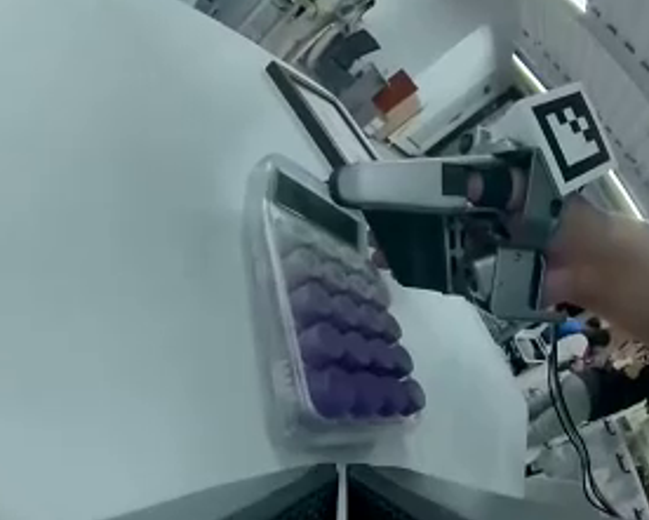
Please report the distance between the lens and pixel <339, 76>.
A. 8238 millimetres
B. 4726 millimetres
B.
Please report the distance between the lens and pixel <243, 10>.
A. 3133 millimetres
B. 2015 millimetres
A.
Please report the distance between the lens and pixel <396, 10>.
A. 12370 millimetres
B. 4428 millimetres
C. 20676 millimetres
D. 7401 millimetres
B.
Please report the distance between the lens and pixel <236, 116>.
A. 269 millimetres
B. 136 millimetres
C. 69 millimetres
A.
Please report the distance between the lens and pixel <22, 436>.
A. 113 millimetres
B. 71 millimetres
B.
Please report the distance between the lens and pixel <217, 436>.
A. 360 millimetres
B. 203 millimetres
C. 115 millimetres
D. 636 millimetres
C.
